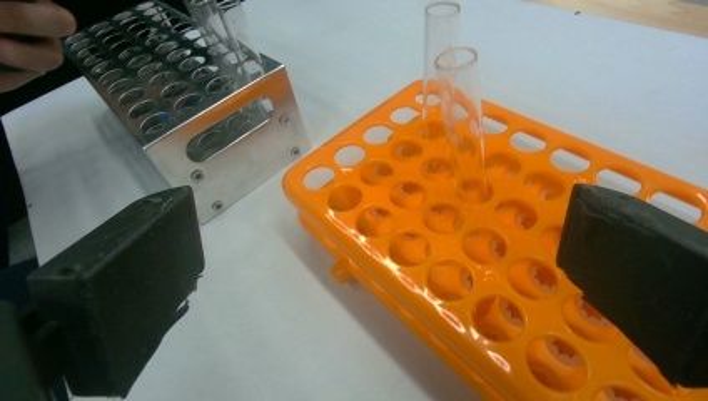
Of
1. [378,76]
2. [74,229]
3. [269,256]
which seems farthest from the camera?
[378,76]

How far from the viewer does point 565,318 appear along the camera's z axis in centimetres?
13.0

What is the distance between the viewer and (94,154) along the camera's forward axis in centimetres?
33.8

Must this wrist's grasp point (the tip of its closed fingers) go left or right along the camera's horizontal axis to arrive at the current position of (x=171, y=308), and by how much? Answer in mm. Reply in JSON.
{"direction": "left", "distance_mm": 46}

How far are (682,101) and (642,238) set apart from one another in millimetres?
269

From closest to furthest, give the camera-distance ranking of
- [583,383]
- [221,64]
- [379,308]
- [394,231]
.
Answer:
[583,383], [394,231], [379,308], [221,64]

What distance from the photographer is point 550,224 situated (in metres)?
0.15

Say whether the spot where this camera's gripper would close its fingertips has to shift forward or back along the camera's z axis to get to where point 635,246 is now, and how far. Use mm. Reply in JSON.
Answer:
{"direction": "back", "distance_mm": 46}

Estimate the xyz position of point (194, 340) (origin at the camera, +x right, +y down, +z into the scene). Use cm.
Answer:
(-8.9, 7.8, 20.2)

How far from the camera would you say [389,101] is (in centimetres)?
22.9

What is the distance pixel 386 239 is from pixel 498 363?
65mm

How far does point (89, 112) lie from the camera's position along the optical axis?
1.277ft

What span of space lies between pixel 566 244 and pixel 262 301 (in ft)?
0.56

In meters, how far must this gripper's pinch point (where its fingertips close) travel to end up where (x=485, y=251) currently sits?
0.06

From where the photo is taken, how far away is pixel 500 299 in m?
0.14

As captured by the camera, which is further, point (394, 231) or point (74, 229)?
point (74, 229)

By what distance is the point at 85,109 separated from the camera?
0.40 m

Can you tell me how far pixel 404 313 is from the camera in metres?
0.17

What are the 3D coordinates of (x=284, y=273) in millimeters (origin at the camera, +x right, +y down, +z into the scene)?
(-42, 44, 220)

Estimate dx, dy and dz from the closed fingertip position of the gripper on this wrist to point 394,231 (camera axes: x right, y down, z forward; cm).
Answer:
(1.0, 0.8, 5.3)

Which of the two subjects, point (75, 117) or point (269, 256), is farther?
point (75, 117)

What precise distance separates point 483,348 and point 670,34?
341mm

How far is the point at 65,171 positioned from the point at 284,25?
284 millimetres

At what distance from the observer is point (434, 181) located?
0.18 meters

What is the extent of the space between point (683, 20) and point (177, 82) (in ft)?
1.49

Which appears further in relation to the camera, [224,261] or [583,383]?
[224,261]

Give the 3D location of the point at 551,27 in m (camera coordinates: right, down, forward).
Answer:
(0.188, -0.164, 0.341)
